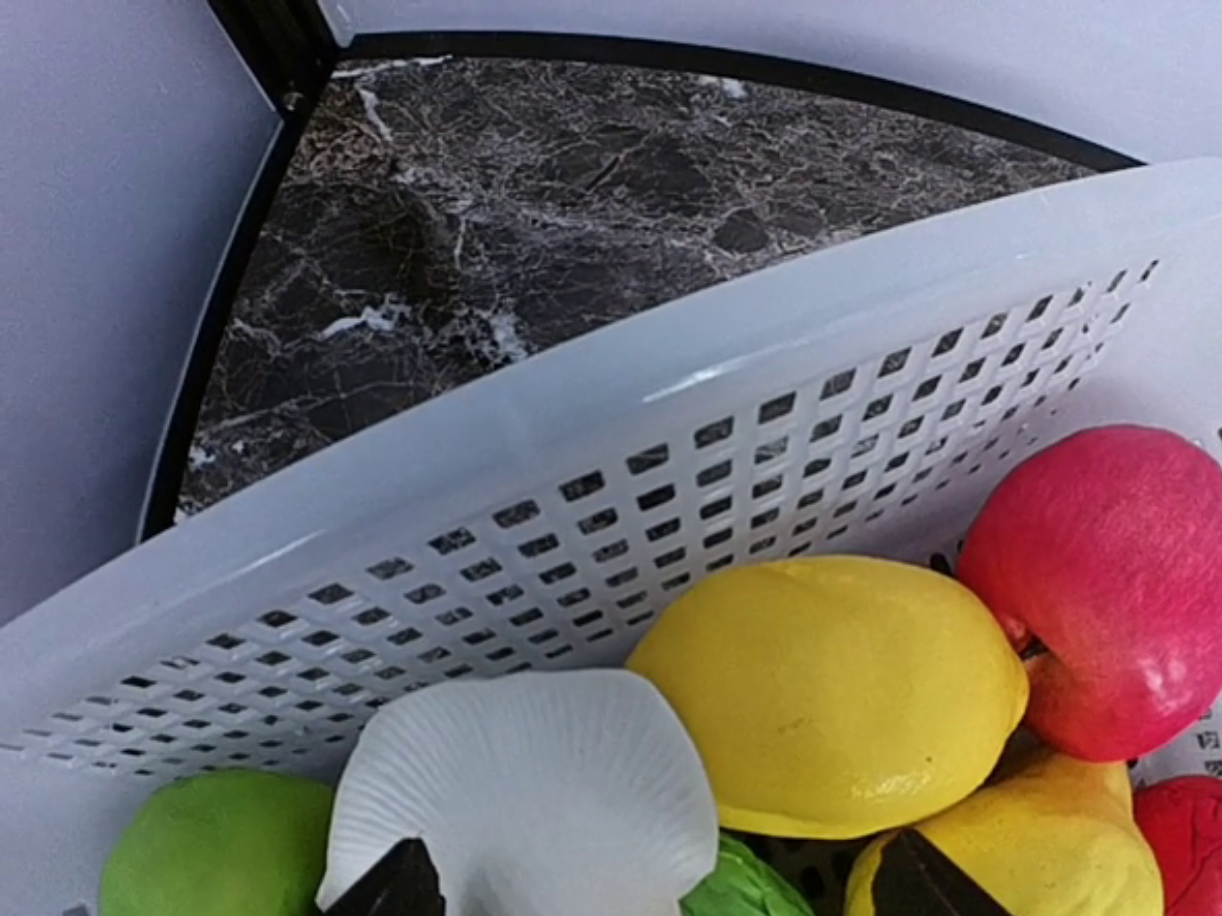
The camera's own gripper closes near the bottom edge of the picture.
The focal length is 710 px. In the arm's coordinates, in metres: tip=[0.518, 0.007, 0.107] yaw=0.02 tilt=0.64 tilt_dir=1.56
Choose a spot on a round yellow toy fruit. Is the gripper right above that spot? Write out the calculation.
Round yellow toy fruit: pixel (848, 691)
Going straight down, the gripper lands at: (658, 844)
Offset right in the image ≈ 0.033 m
Offset up in the image ≈ 0.024 m
Image right, in the arm's axes = (cos(yaw), sin(yaw)) = (cos(0.02), sin(0.02)) = (1.000, 0.020)
Image up, in the arm's axes = (-sin(yaw), cos(yaw)) = (-0.020, 1.000)
Move = offset right × image right + offset up × image up = 0.033 × (1.000, 0.020) + 0.024 × (-0.020, 1.000) = (0.033, 0.025) m
Target = tip + move = (0.518, 0.007) + (0.033, 0.025) = (0.551, 0.032) m
Length of the move = √(0.033² + 0.025²) = 0.041 m
Lined up (within 0.02 m)? 0.041 ≥ 0.02, so no
